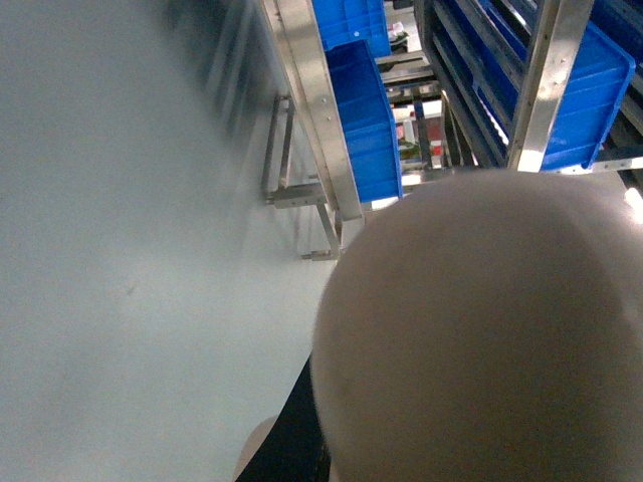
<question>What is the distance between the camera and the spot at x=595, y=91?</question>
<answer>About 38.8 inches</answer>
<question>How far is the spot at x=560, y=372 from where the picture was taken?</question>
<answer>About 2.5 inches</answer>
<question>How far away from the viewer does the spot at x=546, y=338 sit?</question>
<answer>About 2.5 inches</answer>
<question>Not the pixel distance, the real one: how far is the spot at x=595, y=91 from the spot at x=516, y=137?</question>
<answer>About 7.8 inches</answer>
